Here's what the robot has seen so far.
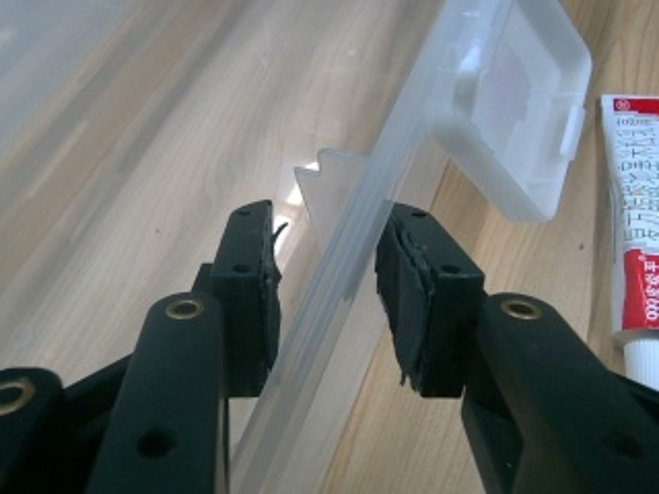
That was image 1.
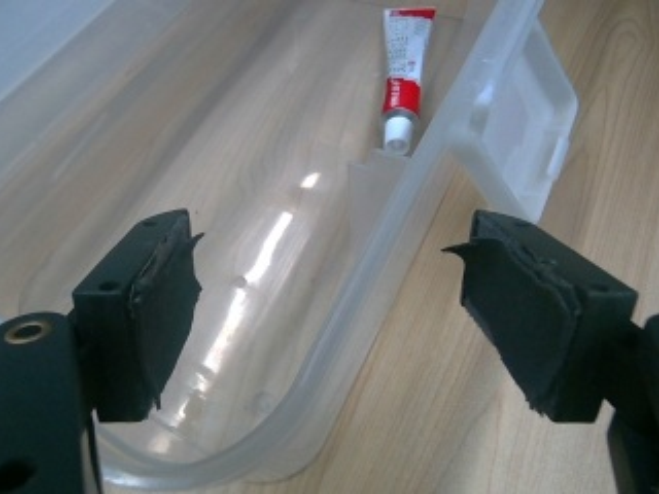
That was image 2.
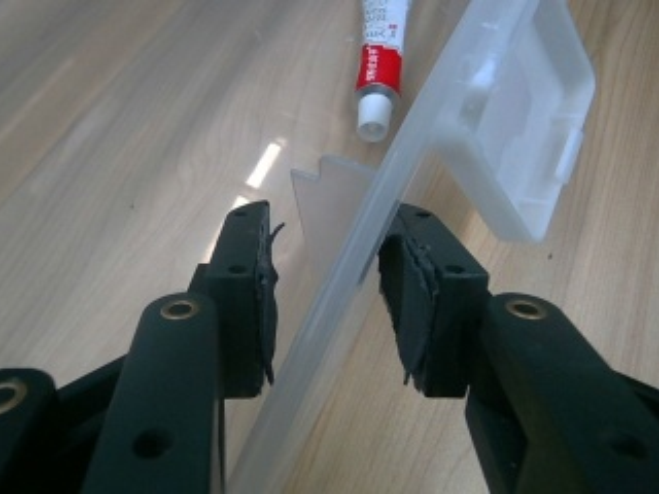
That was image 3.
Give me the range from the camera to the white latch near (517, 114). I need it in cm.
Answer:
About 13.4 centimeters.
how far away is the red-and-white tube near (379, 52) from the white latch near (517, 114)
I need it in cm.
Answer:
About 9.4 centimeters.
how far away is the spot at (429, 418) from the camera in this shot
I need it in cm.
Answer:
About 15.8 centimeters.
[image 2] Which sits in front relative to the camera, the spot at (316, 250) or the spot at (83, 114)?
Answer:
The spot at (316, 250).
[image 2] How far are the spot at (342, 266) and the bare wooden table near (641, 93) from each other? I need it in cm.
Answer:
About 19.9 centimeters.
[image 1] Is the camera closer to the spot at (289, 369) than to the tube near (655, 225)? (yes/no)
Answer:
Yes.
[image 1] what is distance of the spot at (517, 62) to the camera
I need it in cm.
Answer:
About 13.6 centimeters.
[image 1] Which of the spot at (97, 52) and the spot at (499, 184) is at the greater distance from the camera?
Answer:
The spot at (97, 52).
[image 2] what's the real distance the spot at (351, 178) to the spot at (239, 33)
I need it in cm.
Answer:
About 15.8 centimeters.
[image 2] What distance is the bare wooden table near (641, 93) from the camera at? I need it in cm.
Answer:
About 26.3 centimeters.
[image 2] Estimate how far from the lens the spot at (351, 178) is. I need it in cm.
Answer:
About 24.5 centimeters.
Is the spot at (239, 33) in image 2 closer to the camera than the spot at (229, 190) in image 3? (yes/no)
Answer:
No.
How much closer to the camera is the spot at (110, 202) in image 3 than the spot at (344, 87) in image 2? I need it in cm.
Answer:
8.4 centimeters.
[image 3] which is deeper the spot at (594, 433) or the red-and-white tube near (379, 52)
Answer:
The red-and-white tube near (379, 52).
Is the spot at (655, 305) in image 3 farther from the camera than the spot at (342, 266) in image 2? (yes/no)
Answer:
No.
